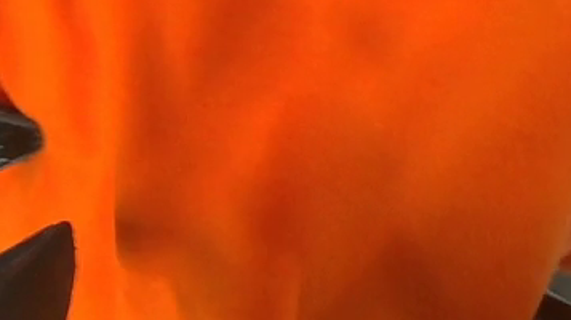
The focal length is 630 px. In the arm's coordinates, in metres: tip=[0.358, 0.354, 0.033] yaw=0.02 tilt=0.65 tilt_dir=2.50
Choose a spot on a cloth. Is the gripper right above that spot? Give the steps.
Cloth: pixel (367, 48)
Going straight down, the gripper lands at: (234, 239)
Error right in the picture ~ 0.030 m
Error up in the picture ~ 0.052 m
Picture right, in the arm's axes = (cos(yaw), sin(yaw)) = (cos(0.02), sin(0.02)) = (1.000, 0.020)
Picture up, in the arm's axes = (-sin(yaw), cos(yaw)) = (-0.020, 1.000)
Move = error right * picture right + error up * picture up = 0.030 * (1.000, 0.020) + 0.052 * (-0.020, 1.000) = (0.029, 0.053) m
New position = tip + move = (0.358, 0.354) + (0.029, 0.053) = (0.387, 0.407) m
Distance to move = sqrt(0.029**2 + 0.053**2) = 0.060 m
Lined up (within 0.02 m)? 0.060 >= 0.02, so no
